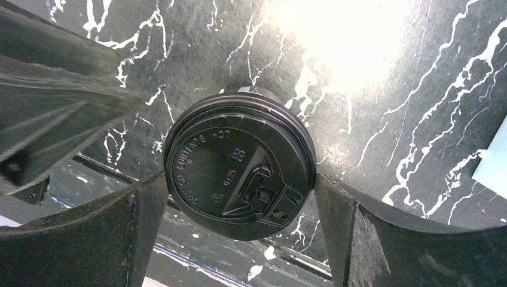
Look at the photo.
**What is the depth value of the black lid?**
134 mm.

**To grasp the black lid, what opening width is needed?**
81 mm.

